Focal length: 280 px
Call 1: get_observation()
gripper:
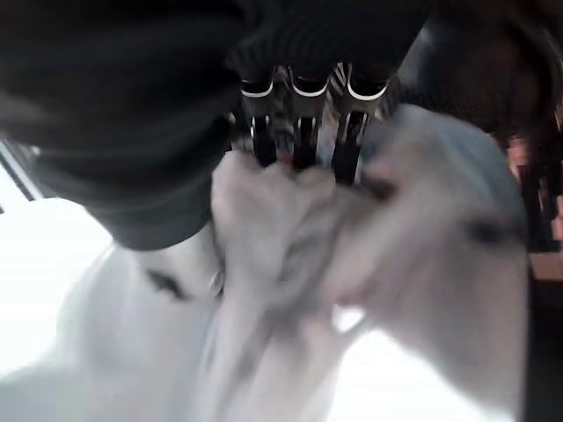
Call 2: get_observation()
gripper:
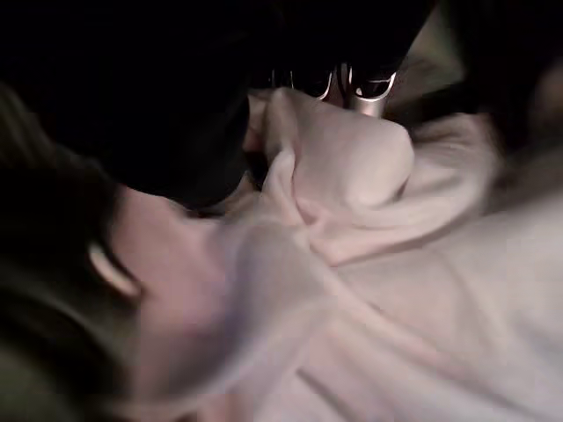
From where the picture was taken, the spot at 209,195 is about 8.3 cm away.
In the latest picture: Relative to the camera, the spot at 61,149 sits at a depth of 10.1 cm.
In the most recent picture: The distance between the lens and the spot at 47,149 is 10.2 cm.
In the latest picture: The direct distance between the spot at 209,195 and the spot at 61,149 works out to 6.3 cm.
